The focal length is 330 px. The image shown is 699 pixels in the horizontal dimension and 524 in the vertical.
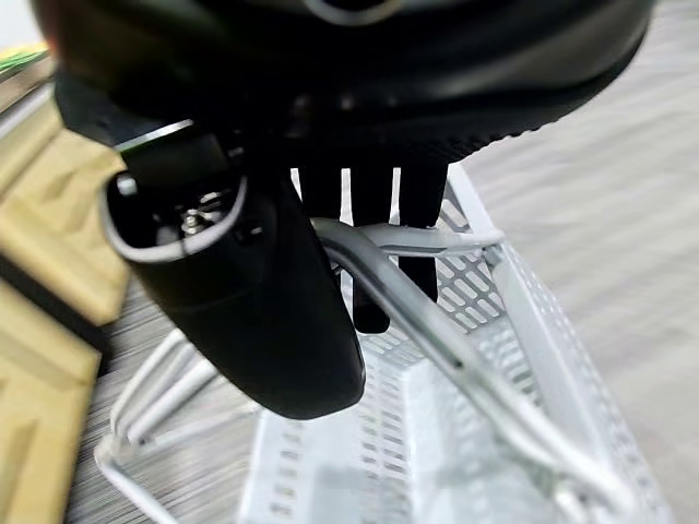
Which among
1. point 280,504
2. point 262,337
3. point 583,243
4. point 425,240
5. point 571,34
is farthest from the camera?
point 583,243

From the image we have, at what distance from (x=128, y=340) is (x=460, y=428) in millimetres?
959

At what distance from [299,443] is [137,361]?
805 millimetres

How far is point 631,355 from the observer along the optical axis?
616mm

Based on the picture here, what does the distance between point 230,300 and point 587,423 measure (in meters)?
0.153

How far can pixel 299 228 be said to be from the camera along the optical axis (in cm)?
6.5

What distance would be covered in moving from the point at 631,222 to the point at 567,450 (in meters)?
0.964

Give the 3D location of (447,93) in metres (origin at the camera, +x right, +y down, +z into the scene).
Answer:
(0.016, -0.029, 0.054)

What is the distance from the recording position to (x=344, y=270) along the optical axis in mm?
103

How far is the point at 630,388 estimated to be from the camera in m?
0.581

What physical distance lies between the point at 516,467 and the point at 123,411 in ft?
0.859

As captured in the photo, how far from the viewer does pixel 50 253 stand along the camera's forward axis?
0.828 metres

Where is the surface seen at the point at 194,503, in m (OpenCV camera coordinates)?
(-0.289, 0.438, 0.620)

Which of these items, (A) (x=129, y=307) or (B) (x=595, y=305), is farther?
(A) (x=129, y=307)

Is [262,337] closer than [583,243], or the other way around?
[262,337]

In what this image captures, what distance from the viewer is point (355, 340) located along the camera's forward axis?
3.59 inches

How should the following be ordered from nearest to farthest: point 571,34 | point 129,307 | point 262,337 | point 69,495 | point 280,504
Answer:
point 571,34 < point 262,337 < point 280,504 < point 69,495 < point 129,307

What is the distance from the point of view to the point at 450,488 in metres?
0.277

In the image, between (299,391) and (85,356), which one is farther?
(85,356)

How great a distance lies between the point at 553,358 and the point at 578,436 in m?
0.034

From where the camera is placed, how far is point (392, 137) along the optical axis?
0.199ft

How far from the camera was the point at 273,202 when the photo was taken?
60 millimetres

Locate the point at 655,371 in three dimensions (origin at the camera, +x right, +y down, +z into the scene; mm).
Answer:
(549, 180, 588)
